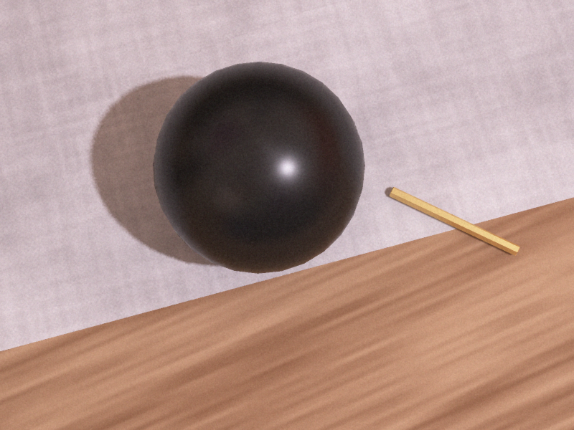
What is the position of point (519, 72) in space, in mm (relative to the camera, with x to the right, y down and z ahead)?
(86, -52, 317)

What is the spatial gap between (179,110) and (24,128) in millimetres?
86

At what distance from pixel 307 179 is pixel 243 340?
0.249 ft

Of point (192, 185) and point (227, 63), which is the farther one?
point (227, 63)

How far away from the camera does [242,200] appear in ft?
0.796

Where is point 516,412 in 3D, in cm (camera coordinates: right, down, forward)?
(7.7, 6.6, 28.8)

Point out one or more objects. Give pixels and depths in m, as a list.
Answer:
- ball (258, 167): 0.241 m

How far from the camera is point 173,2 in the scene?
0.325 metres

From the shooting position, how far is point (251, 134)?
24.1 centimetres

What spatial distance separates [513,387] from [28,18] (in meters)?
0.220

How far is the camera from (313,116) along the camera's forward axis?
24.8 cm

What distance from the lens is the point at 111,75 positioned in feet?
1.043

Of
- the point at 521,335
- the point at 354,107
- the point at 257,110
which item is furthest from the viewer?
the point at 354,107

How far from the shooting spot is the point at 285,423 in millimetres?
288

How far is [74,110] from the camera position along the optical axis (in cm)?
31.5

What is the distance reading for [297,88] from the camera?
0.252 metres

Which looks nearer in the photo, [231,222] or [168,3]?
[231,222]

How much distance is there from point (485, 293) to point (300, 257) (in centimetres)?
7.5
